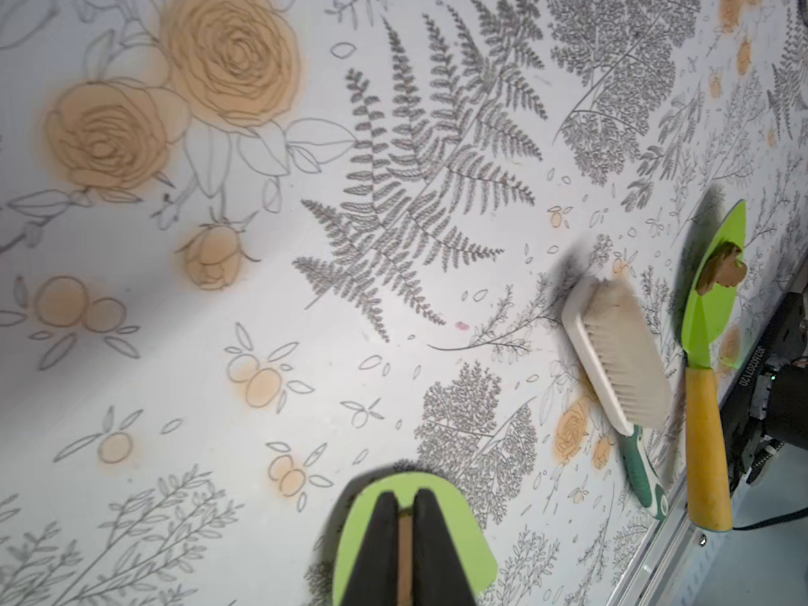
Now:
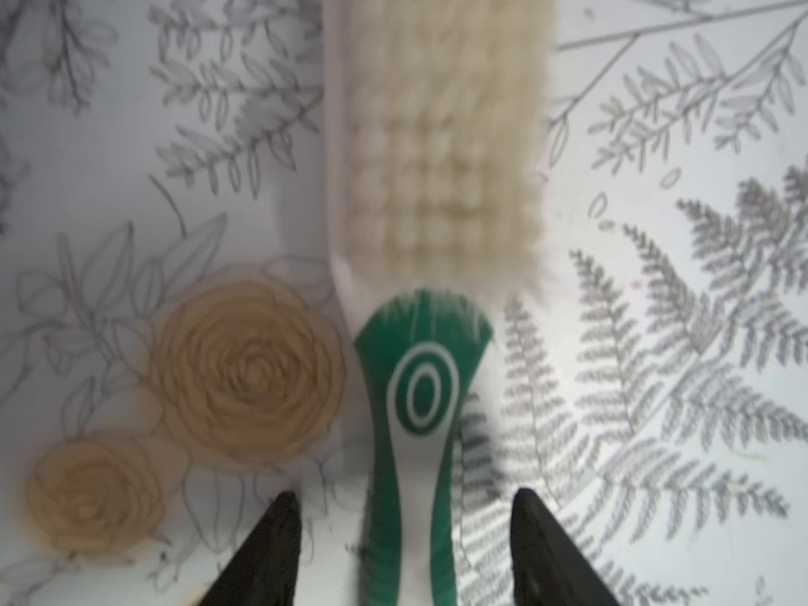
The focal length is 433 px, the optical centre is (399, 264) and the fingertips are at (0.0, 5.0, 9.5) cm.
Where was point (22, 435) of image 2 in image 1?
[46, 71]
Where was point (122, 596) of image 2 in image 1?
[129, 232]
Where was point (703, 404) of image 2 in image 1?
[491, 126]
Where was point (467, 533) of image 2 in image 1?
[376, 197]
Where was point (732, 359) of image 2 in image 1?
[502, 100]
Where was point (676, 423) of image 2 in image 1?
[480, 136]
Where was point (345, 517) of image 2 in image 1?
[302, 177]
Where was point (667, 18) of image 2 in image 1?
out of view
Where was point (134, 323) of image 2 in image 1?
out of view
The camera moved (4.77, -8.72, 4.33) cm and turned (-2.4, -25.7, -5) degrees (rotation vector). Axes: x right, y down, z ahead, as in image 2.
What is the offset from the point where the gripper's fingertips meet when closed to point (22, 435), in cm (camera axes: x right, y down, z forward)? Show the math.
Same point in image 1: (46, 71)
Lens distortion: small
Without the rotation = (46, 71) rotated by (2.4, 25.7, 5) degrees = (306, 73)
Shift in y = 73 − 435 = -362 px
Pixels from centre = 73 − 264 = -191 px
Depth = (focal length × move down − pixels from centre × move ahead) ÷ shift = (433 × (-8.72) − (-191) × 4.33) ÷ (-362) = (-3775.76 − (-827.03)) ÷ (-362) = -2948.73 ÷ (-362) = 8.1 cm
Right of the camera ≈ -7.1 cm
Down from the camera ≈ 3.0 cm
Offset = (right, down, depth) − fingertips = (-7.1, 3.0, 8.1) − (0.0, 5.0, 9.5) = (-7.1, -2.0, -1.4) cm
Would closing now pinch that exact spot? no
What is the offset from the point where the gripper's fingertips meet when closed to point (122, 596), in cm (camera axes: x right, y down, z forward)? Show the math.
Same point in image 1: (129, 232)
Lens distortion: small
Without the rotation = (129, 232) rotated by (2.4, 25.7, 5) degrees = (355, 207)
Shift in y = 207 − 596 = -389 px
Pixels from centre = 207 − 264 = -57 px
Depth = (focal length × move down − pixels from centre × move ahead) ÷ shift = (433 × (-8.72) − (-57) × 4.33) ÷ (-389) = (-3775.76 − (-246.81)) ÷ (-389) = -3528.95 ÷ (-389) = 9.1 cm
Right of the camera ≈ -5.8 cm
Down from the camera ≈ 6.5 cm
Offset = (right, down, depth) − fingertips = (-5.8, 6.5, 9.1) − (0.0, 5.0, 9.5) = (-5.8, 1.5, -0.4) cm
Would closing now pinch that exact spot? no
